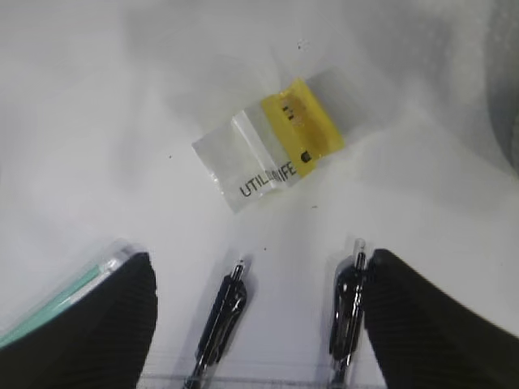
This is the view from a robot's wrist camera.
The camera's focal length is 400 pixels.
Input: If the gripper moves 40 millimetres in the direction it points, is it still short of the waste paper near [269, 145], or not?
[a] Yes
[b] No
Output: a
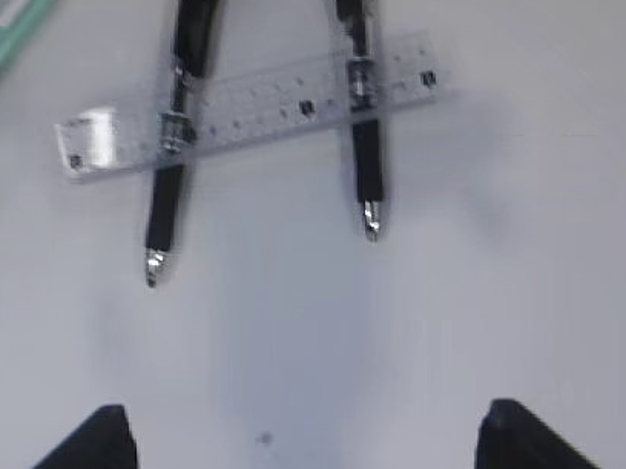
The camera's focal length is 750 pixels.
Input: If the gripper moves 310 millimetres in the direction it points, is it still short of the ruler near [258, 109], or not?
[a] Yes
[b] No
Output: b
